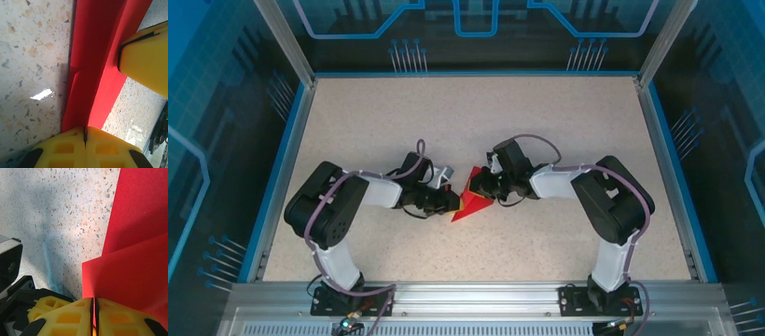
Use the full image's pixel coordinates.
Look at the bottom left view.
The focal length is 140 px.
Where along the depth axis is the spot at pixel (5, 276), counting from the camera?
11.7 cm.
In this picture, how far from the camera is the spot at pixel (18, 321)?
11.6 cm.
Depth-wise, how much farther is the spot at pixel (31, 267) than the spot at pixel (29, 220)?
4.4 cm.
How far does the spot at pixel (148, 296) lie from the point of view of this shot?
8.0 cm.
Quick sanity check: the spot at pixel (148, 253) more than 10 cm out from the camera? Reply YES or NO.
NO.
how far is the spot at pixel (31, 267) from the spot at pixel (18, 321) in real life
15.2 cm.
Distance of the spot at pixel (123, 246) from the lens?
8.7 cm.
